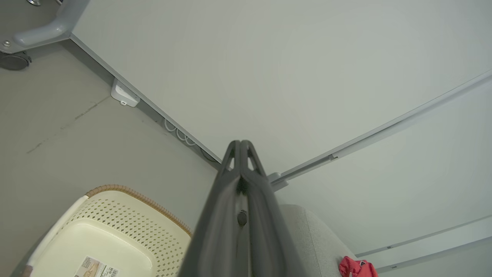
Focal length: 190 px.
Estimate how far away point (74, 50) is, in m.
0.62
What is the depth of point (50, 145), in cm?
43.9
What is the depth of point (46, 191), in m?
0.39
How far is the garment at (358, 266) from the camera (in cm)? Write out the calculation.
Real size ~ 10.2 cm
Edge pixels: (339, 266), (373, 266)
Apparent size = 373 - 339 = 34 px
Depth = focal length * real size / apparent size = 190 * 10.2 / 34 = 57.0 cm
